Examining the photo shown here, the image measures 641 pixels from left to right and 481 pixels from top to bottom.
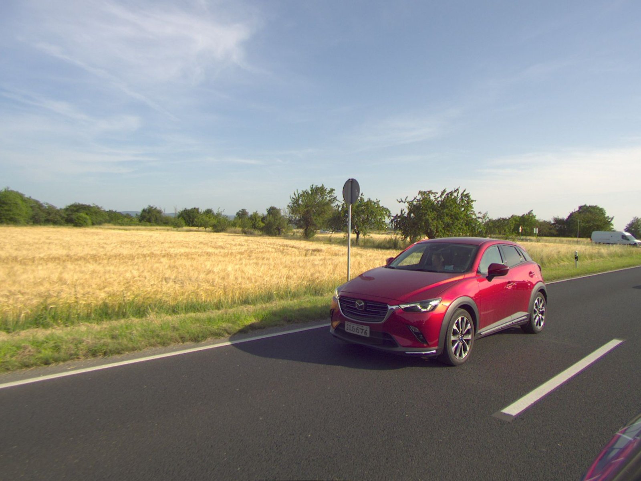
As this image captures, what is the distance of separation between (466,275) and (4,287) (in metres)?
9.09

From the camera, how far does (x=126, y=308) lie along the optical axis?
27.2ft

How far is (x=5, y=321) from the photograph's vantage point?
280 inches

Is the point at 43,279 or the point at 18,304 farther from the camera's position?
the point at 43,279

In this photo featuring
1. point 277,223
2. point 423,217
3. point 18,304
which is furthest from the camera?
point 277,223

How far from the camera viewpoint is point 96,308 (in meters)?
8.08

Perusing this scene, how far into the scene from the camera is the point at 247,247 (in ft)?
87.2

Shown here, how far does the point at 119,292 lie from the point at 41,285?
5.48 ft

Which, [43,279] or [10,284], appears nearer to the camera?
[10,284]

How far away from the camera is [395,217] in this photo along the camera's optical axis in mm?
35536

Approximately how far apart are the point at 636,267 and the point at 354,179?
63.3ft

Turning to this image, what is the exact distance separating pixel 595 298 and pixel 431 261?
598 cm

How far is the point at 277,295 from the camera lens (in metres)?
10.9

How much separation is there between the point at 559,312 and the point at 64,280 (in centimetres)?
1114

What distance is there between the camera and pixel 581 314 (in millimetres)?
8074

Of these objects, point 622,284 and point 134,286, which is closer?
point 134,286

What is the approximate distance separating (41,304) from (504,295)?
8126 millimetres

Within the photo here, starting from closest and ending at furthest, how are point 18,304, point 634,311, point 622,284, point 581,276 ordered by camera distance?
point 18,304 → point 634,311 → point 622,284 → point 581,276

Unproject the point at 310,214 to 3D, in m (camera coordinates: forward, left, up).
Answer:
(50.36, 1.30, 3.14)

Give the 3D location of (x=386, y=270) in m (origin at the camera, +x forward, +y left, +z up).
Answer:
(5.79, -0.95, -0.41)

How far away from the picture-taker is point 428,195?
117 ft

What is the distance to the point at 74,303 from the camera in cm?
783

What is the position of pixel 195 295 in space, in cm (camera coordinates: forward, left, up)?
(969, 307, -129)
